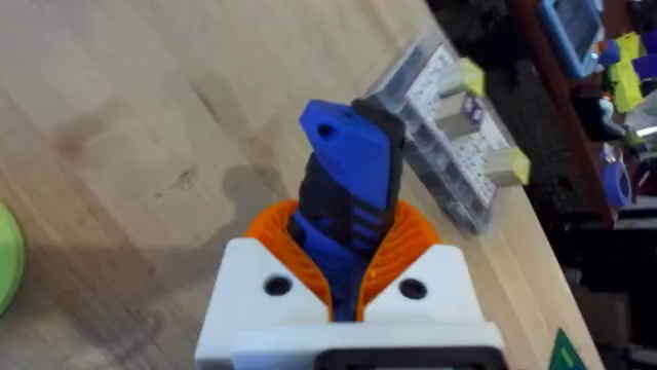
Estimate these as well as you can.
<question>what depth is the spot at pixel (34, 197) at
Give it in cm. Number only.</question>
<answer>19.4</answer>
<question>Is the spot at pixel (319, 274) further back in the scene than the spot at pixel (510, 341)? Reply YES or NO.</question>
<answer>NO.</answer>
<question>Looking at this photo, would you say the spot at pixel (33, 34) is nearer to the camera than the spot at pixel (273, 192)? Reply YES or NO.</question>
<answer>YES.</answer>
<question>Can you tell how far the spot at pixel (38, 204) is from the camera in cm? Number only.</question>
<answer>19.4</answer>
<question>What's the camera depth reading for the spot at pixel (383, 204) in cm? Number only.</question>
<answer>16.4</answer>
